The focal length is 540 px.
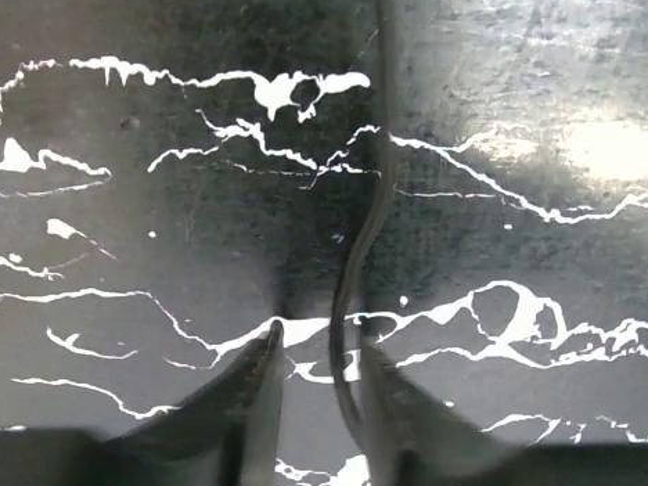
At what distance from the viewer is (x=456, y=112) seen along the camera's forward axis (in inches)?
4.98

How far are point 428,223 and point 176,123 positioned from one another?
67 millimetres

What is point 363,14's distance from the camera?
12.0 cm

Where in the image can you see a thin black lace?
[374,222]

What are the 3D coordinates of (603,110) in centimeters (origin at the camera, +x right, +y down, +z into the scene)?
(6.4, -3.0, 12.3)

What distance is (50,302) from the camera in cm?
15.9

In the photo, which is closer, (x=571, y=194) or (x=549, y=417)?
(x=571, y=194)

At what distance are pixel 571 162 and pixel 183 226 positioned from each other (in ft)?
0.32

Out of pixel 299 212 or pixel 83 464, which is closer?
pixel 83 464

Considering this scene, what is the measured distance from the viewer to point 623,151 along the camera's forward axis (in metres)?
0.13

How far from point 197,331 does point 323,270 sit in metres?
0.04

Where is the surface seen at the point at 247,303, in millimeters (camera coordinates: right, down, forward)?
(-22, 17, 153)

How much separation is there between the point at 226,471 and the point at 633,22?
0.12 metres

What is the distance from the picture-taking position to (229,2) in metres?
0.12

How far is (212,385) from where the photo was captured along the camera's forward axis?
101mm

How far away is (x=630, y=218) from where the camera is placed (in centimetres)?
13.3

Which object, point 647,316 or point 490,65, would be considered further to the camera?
point 647,316

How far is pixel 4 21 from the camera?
0.417 ft
